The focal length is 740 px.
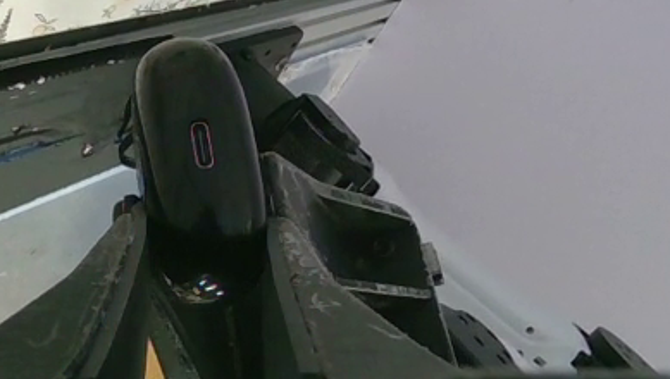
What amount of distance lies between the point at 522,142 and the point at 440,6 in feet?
0.55

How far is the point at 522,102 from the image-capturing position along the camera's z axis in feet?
2.62

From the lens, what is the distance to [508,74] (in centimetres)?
79.7

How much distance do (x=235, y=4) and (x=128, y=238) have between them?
1.449ft

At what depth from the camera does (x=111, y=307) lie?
9.1 centimetres

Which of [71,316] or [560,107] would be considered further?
[560,107]

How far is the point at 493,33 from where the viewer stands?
0.79 metres

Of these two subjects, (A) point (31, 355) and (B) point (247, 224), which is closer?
(A) point (31, 355)

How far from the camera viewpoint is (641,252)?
31.30 inches

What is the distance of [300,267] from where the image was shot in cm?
10.9

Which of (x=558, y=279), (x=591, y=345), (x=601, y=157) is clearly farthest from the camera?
(x=558, y=279)

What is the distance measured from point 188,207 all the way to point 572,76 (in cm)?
68.8

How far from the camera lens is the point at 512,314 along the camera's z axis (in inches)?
22.67

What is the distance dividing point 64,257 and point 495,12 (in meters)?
0.49

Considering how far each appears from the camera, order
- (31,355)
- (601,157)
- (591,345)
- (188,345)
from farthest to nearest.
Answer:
(601,157), (591,345), (188,345), (31,355)

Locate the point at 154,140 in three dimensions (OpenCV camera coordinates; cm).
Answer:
(-3.6, -1.0, 14.2)

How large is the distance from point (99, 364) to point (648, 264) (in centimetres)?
79.2

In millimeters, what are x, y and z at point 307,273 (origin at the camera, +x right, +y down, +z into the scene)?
(-4, 12, 107)

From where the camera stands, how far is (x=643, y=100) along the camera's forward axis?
74.4 cm

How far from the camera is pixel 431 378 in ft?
0.24

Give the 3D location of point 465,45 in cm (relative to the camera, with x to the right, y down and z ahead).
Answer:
(13.5, -15.3, 80.8)

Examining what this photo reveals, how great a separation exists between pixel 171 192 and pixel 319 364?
0.07 meters

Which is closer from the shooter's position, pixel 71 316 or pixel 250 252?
pixel 71 316
